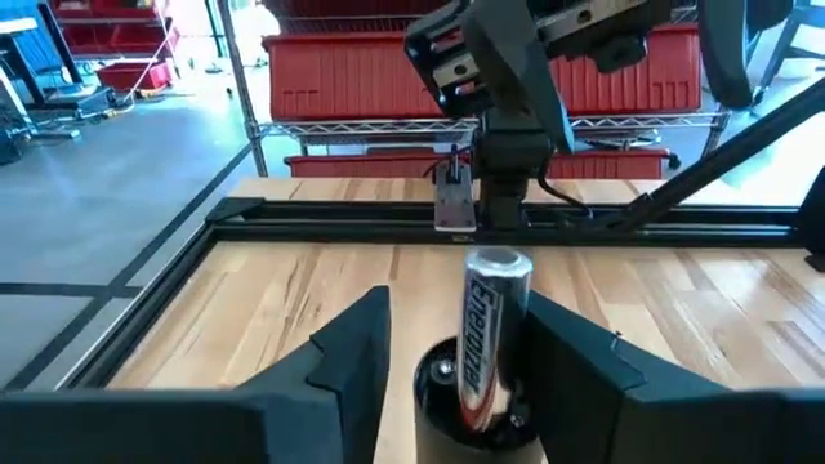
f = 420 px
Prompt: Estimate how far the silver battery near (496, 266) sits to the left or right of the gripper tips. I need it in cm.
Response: 0.7cm to the right

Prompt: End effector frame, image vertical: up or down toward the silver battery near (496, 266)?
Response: up

